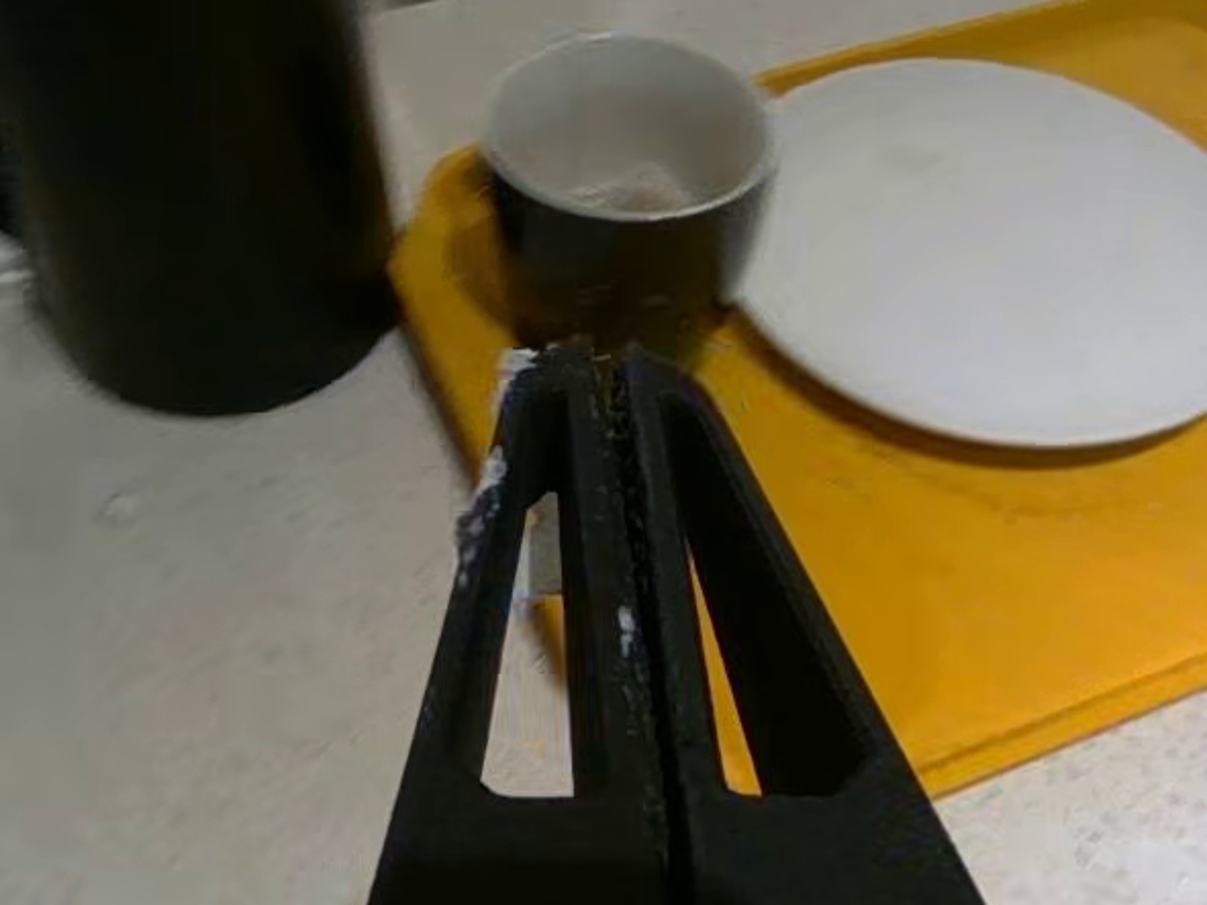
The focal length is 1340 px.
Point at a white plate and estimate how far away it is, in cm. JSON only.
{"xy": [1020, 278], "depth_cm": 48.9}
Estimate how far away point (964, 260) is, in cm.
49.5
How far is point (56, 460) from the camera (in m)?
0.455
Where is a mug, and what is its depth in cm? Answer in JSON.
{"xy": [630, 150], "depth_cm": 45.6}
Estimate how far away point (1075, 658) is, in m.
0.401
